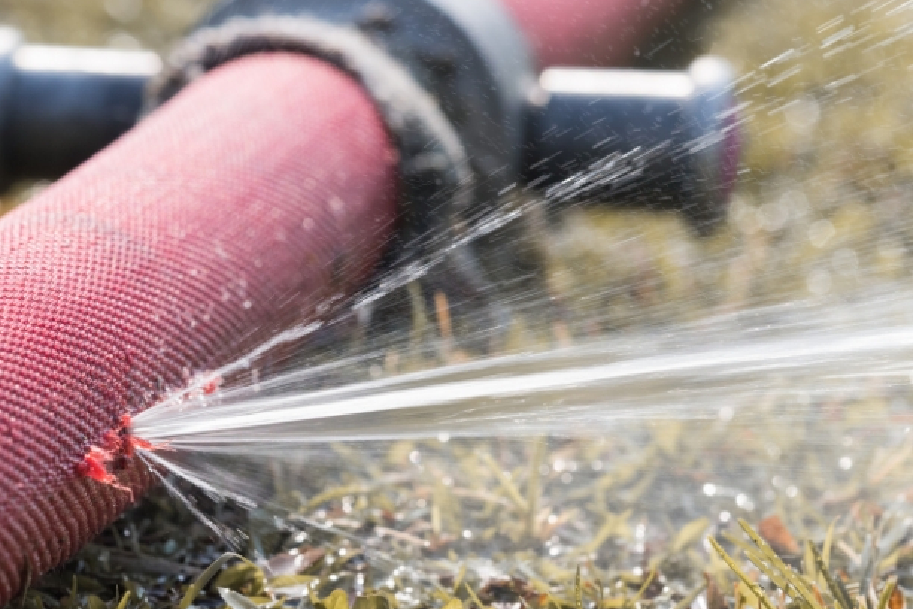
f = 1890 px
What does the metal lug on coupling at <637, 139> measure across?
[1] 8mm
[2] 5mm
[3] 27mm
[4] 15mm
[3] 27mm
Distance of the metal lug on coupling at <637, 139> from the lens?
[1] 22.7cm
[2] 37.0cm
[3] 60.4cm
[2] 37.0cm
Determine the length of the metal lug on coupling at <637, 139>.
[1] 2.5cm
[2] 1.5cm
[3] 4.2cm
[3] 4.2cm
